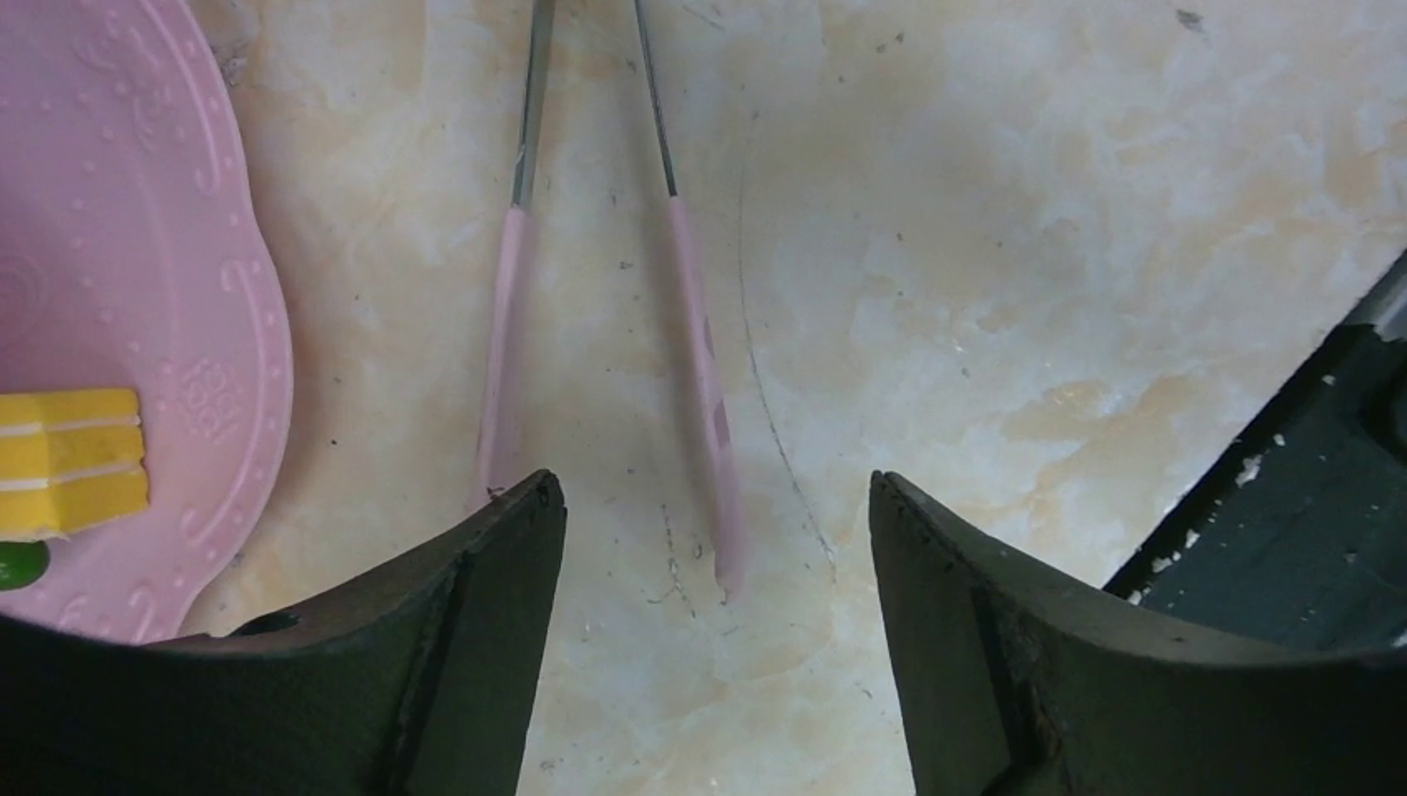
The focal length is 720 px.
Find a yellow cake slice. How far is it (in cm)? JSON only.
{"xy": [70, 431], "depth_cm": 16.2}
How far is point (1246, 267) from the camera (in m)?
0.19
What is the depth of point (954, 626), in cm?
9.6
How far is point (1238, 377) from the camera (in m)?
0.19
